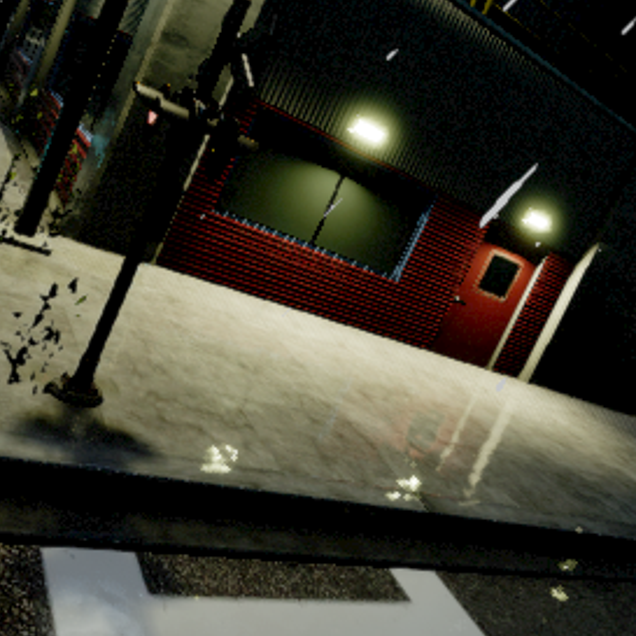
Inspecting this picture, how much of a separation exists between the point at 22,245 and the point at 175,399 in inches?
125

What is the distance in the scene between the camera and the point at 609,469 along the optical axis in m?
9.96

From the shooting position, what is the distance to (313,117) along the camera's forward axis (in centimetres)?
1030

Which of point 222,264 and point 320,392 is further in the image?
point 222,264

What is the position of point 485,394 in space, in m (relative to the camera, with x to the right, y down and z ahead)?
(2.62, 1.18, 11.11)

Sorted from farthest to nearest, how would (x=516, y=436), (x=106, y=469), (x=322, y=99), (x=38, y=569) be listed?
(x=322, y=99), (x=516, y=436), (x=106, y=469), (x=38, y=569)

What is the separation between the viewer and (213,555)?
4.92 meters

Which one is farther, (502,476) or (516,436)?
(516,436)

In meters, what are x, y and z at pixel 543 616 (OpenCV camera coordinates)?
(1.85, 2.42, 5.77)

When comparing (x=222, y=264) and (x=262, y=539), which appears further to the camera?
(x=222, y=264)

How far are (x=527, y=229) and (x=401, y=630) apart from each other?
8849mm

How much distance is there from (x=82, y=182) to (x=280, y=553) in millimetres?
6334

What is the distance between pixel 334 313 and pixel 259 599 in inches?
282

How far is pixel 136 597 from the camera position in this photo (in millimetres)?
4309

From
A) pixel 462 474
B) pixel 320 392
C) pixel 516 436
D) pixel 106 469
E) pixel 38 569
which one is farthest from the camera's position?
pixel 516 436

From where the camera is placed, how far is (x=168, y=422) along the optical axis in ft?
19.3

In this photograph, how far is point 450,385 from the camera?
35.2 ft

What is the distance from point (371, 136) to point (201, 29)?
2.60 metres

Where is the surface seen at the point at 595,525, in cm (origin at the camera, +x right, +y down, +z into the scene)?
(294, 219, 741)

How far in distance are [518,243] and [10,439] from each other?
9.58 meters

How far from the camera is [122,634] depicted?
4.00 meters

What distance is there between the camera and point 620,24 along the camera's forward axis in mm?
14043

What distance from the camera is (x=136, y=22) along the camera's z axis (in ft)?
36.4
